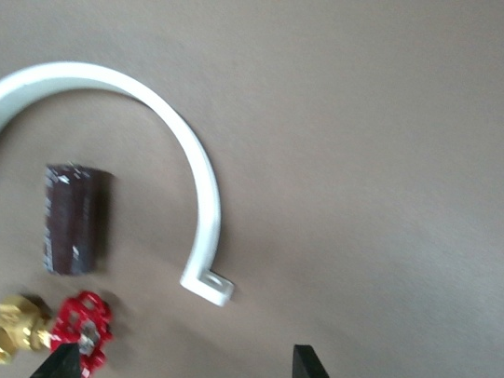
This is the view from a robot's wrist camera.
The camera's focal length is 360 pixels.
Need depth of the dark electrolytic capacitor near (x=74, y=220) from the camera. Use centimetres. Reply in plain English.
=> The dark electrolytic capacitor near (x=74, y=220) lies at roughly 20.2 centimetres from the camera.
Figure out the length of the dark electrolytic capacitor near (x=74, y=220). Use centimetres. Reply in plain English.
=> At full length, the dark electrolytic capacitor near (x=74, y=220) measures close to 6.3 centimetres.
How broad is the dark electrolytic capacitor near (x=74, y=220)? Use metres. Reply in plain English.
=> The true width of the dark electrolytic capacitor near (x=74, y=220) is 0.037 metres.
